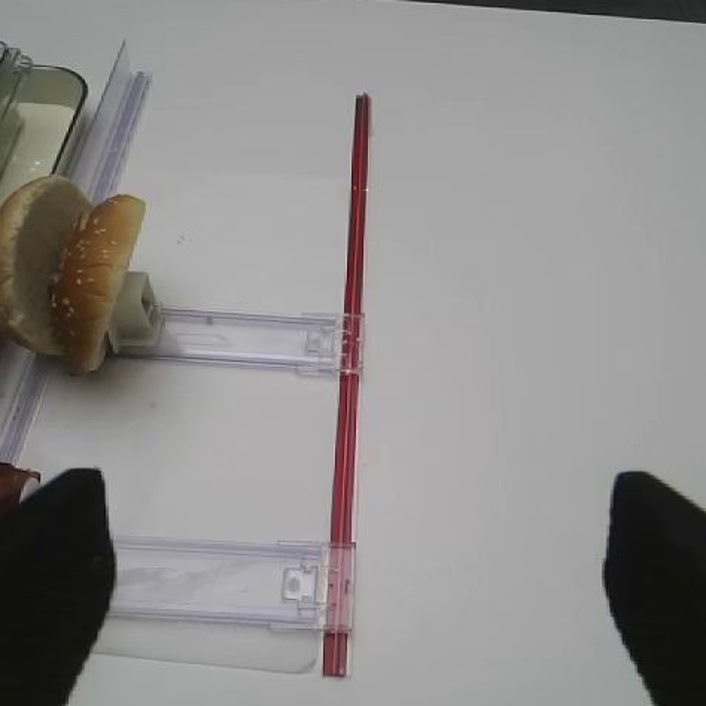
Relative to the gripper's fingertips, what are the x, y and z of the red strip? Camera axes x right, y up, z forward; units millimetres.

[-7, -43, 244]

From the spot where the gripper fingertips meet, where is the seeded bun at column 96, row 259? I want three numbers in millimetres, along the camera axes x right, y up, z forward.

[-119, 63, 209]

